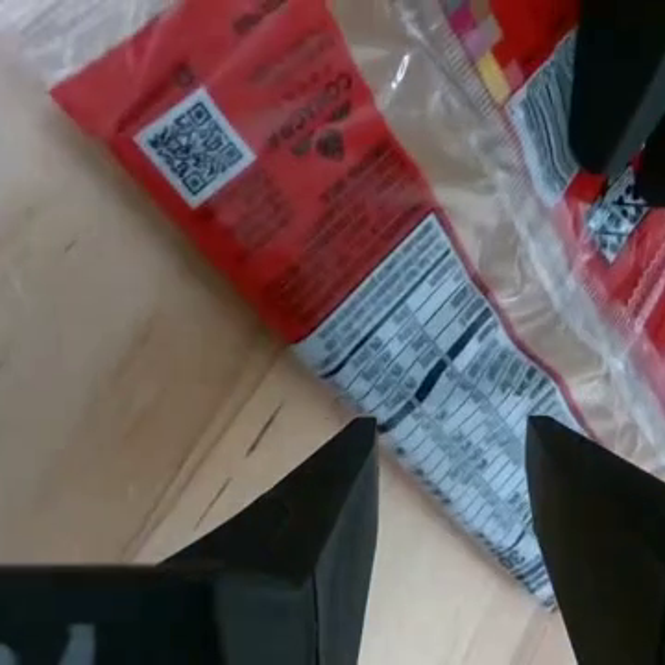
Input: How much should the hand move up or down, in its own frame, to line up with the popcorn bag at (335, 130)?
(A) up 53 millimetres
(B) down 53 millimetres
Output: A
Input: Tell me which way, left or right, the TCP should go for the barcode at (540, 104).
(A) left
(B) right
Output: B
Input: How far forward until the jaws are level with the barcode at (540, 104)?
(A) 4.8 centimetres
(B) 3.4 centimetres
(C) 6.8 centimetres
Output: A
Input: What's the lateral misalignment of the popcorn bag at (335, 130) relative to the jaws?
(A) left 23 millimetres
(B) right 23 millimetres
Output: A
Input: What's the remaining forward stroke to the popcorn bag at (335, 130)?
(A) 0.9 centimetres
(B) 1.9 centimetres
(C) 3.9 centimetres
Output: B
